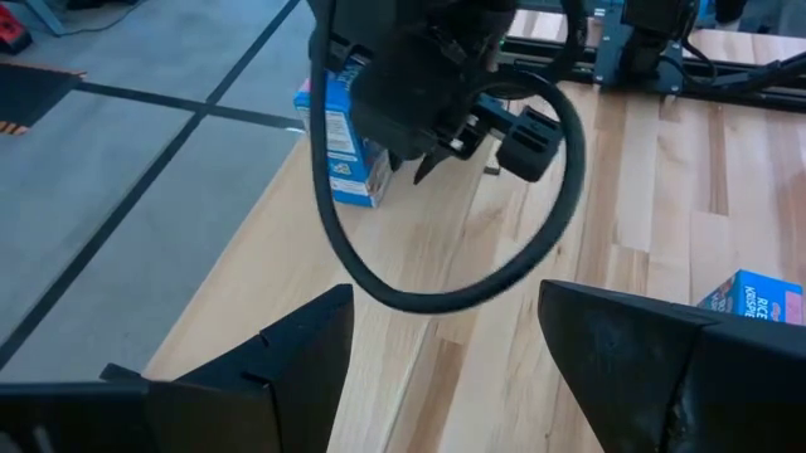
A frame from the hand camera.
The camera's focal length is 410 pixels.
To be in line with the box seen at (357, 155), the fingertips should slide 0.051 m to the left.
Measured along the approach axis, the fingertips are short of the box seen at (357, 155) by 0.232 m.
